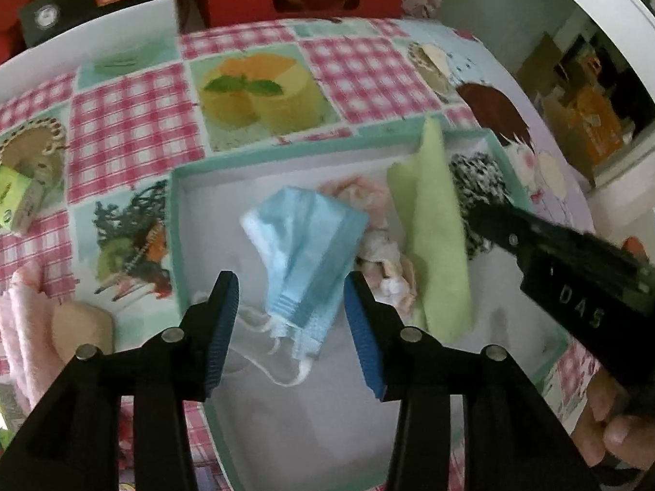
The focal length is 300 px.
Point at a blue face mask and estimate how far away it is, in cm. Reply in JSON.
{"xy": [304, 234], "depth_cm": 15.7}
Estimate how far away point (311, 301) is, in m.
0.144
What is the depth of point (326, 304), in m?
0.149
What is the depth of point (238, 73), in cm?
25.5
